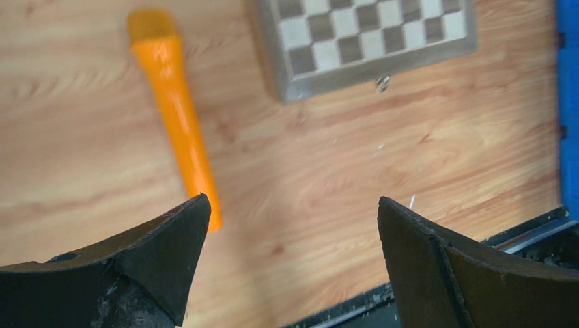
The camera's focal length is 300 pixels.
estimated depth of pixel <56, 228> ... 31.2cm
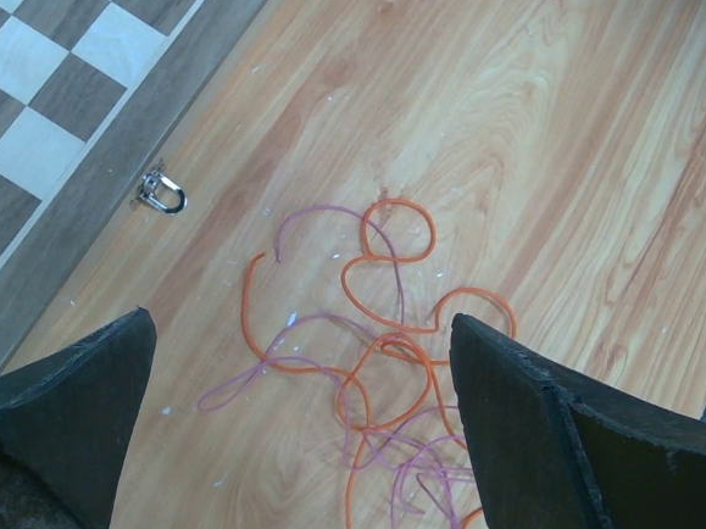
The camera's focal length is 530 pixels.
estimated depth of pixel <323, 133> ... 26.9cm
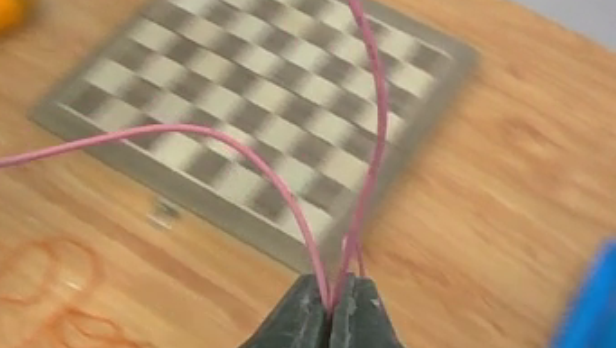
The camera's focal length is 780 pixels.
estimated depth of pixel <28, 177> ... 65.0cm
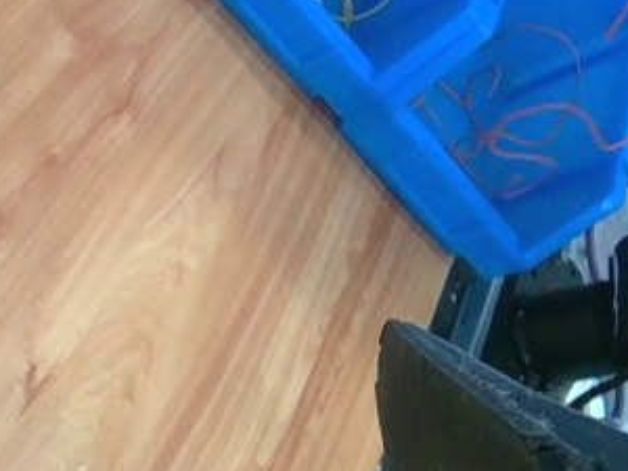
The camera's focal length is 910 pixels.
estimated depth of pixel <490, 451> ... 11.1cm
